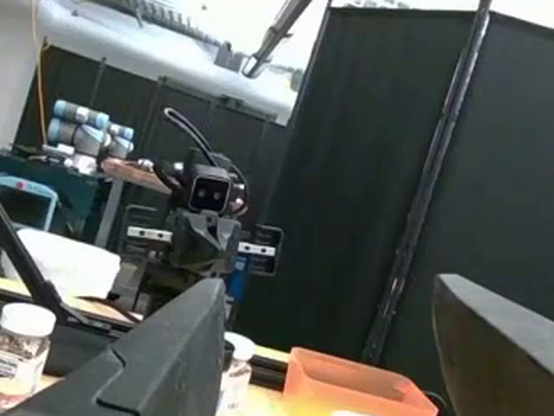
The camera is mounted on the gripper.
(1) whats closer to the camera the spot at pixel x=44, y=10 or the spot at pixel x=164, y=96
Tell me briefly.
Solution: Should be the spot at pixel x=164, y=96.
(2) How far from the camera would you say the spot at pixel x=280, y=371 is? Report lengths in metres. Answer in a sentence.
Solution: It's about 0.83 m away.
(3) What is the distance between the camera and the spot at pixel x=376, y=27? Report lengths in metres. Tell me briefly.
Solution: Depth: 1.63 m.
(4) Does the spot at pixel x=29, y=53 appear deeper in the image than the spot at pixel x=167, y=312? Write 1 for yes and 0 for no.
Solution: 1
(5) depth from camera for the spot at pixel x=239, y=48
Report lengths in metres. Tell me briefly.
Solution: Depth: 4.26 m.
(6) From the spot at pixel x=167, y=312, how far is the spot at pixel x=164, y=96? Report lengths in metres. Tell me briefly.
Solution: Straight line: 3.49 m.
